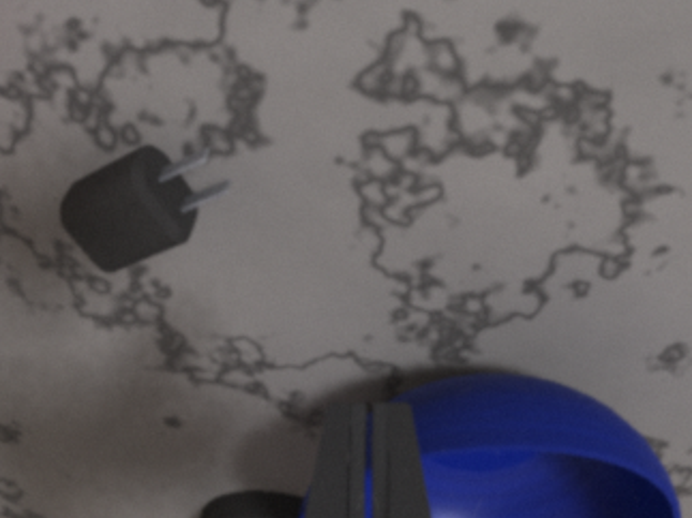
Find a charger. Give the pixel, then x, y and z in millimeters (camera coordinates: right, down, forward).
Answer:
[136, 208], at (-63, -16, 204)

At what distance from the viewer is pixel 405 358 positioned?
0.275 meters

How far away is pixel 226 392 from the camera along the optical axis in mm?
299

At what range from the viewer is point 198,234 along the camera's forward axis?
0.791 feet

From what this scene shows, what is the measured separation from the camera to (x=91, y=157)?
0.222 meters

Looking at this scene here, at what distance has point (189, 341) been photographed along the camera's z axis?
27.8 centimetres

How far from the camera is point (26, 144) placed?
8.66 inches

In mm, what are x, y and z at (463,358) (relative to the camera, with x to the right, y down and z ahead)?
(47, 40, 272)

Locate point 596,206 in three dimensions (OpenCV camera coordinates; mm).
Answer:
(82, -18, 219)

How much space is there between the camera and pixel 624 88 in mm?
191

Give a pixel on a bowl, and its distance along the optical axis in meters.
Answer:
[523,501], 0.319 meters

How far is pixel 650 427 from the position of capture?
295mm

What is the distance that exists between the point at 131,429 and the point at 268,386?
0.084m
